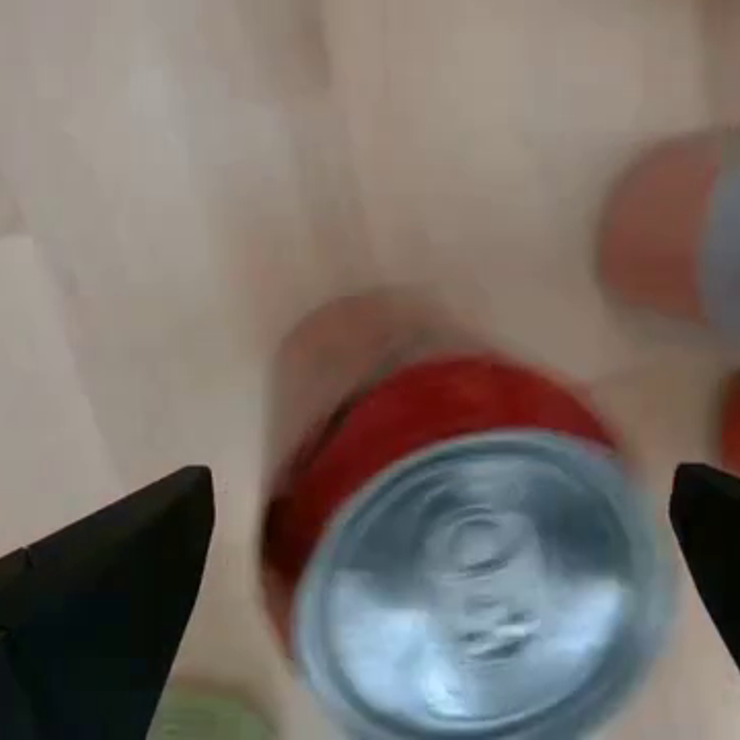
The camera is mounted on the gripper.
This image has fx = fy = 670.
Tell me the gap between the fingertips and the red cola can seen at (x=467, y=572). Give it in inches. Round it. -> About 1 in.
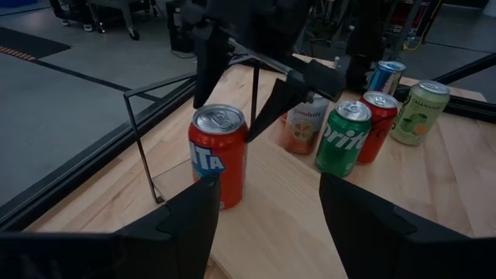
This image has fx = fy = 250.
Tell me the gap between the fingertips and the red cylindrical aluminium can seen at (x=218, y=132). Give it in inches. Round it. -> About 6 in.
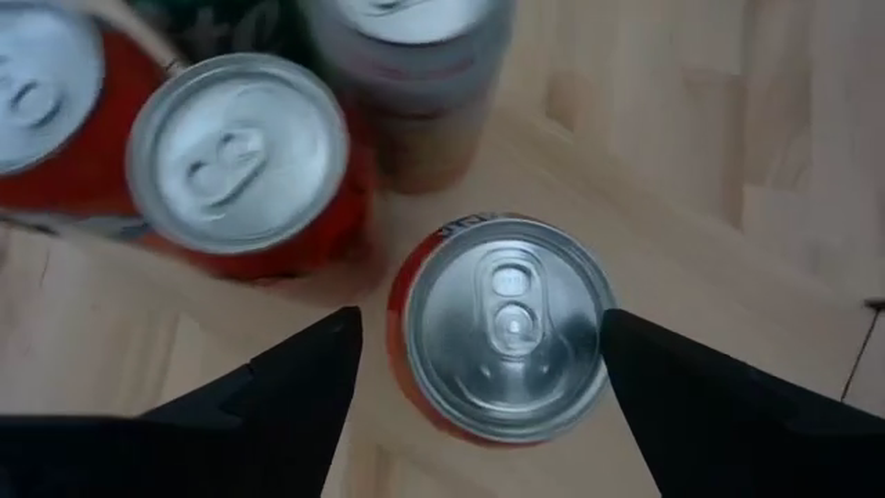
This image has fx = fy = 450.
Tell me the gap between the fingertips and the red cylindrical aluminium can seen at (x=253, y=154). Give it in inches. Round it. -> About 3 in.
